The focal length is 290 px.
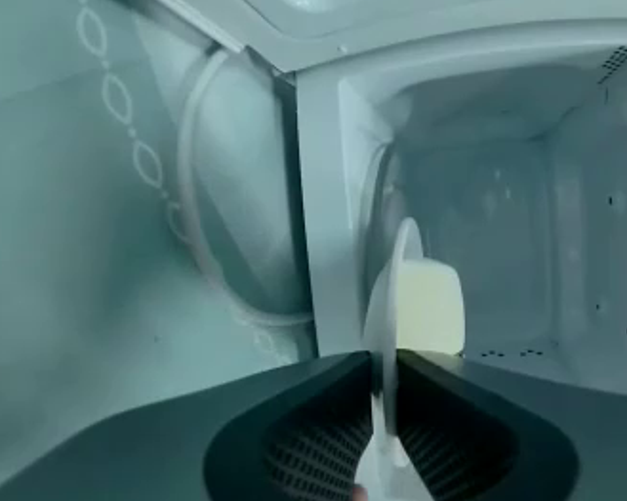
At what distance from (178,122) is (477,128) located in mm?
307

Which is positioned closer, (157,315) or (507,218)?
(157,315)

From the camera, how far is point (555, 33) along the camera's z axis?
0.084 m

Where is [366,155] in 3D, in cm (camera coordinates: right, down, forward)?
(3.5, -6.5, 18.5)

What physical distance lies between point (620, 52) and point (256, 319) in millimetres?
253

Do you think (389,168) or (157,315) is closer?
(157,315)

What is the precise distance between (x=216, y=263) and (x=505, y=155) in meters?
0.357

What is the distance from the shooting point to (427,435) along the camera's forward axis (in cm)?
8.5

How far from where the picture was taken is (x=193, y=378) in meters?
0.127

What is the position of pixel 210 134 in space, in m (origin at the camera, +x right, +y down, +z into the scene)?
(-0.052, -0.055, 0.134)

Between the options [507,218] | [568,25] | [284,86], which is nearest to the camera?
[568,25]

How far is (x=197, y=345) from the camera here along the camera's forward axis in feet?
0.428

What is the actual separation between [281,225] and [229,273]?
47 mm

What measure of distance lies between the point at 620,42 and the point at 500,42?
68mm

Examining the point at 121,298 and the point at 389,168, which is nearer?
the point at 121,298

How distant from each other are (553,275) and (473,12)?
1.124ft

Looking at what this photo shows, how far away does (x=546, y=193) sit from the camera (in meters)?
0.285

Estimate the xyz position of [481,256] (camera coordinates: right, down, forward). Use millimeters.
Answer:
(222, 12, 343)

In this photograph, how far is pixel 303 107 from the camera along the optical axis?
0.162 metres

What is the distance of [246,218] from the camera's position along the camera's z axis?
0.157m

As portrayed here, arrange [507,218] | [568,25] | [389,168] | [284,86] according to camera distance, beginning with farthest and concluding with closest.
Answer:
[507,218]
[389,168]
[284,86]
[568,25]

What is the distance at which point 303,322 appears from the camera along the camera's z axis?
0.649ft

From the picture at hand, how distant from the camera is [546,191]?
284 millimetres
